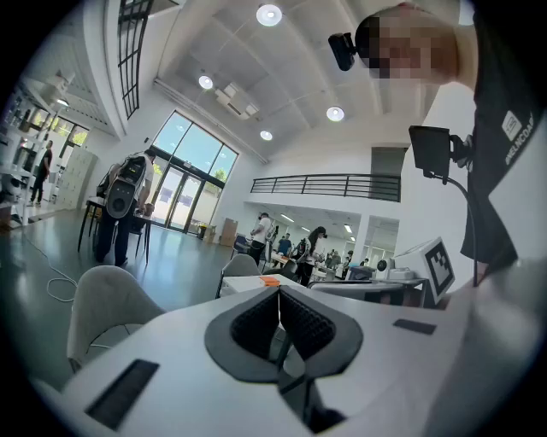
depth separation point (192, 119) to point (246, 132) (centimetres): 122
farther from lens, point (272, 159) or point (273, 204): point (272, 159)
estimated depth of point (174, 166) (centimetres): 393
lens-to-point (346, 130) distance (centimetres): 356
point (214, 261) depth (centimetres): 309
